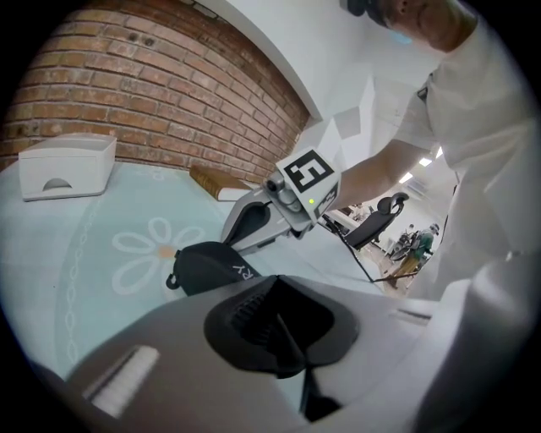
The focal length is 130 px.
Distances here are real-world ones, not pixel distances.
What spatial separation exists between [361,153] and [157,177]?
10.362ft

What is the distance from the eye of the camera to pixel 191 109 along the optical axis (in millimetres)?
377

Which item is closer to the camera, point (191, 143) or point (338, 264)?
point (338, 264)

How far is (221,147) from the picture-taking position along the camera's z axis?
0.575m

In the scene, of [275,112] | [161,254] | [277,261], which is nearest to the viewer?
[161,254]

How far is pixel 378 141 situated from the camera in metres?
2.680

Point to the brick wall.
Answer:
(169, 110)

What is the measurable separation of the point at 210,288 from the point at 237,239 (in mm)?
86

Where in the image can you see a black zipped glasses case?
(207, 266)

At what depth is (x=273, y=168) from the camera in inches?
36.90

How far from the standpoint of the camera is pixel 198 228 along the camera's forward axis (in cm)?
21.3

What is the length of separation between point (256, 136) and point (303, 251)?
0.690 metres

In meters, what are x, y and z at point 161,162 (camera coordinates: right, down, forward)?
(-0.460, -0.216, 0.409)

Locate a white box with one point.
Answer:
(64, 164)

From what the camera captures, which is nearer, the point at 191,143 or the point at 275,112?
the point at 191,143

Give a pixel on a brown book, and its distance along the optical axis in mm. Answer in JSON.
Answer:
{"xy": [215, 183], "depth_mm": 351}

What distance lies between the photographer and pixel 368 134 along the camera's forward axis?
2077mm

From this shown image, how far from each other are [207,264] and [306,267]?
0.684 feet

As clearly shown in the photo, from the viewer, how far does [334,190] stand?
0.157 m

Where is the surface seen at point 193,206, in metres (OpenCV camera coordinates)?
(-0.183, -0.018, 0.266)

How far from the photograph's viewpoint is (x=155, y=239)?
5.65 inches
